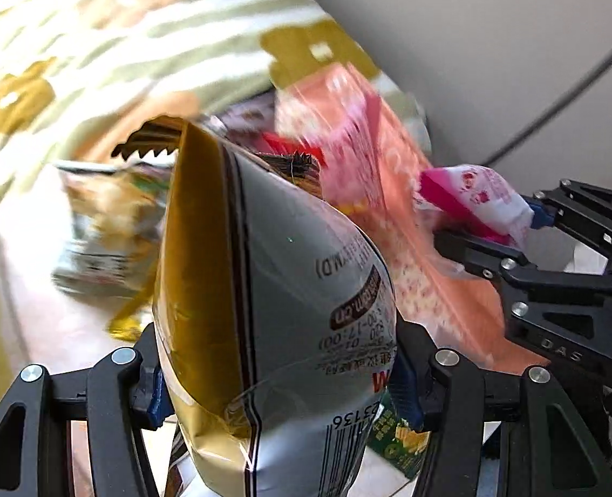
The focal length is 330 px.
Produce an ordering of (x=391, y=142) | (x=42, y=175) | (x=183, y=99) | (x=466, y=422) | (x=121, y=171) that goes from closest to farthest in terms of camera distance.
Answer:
1. (x=466, y=422)
2. (x=121, y=171)
3. (x=391, y=142)
4. (x=42, y=175)
5. (x=183, y=99)

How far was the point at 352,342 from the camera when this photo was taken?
0.241 feet

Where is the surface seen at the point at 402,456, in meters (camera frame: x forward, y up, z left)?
(0.248, -0.189, -0.088)

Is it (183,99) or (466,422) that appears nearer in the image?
(466,422)

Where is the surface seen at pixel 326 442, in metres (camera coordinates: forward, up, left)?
(0.072, -0.048, -0.006)

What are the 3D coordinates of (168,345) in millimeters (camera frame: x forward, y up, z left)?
(64, -21, 29)

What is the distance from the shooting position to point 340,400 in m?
0.074

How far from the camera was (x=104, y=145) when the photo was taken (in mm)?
484

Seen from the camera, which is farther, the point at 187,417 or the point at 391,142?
the point at 391,142

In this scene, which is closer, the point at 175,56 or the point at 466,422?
the point at 466,422

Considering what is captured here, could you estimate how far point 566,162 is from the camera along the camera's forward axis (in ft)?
1.702

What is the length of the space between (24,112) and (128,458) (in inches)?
28.09

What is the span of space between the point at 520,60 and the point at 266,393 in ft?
2.428

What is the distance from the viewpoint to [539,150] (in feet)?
1.839

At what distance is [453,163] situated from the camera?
2.547 ft

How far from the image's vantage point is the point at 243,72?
0.591 m

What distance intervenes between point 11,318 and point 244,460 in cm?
25.1

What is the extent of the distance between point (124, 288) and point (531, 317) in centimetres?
26.2

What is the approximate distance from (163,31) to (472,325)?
0.801 m

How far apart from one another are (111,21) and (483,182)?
33.52 inches

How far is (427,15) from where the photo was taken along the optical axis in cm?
61.2

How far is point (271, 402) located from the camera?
68 millimetres

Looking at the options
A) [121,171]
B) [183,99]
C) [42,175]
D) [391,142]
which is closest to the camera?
[121,171]
